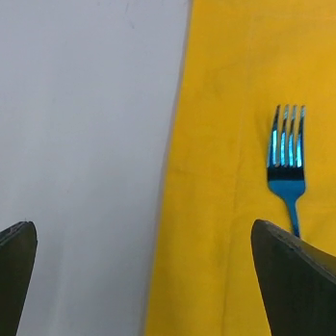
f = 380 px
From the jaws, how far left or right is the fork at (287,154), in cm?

9 centimeters right

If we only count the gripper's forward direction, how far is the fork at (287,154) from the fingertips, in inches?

3 inches

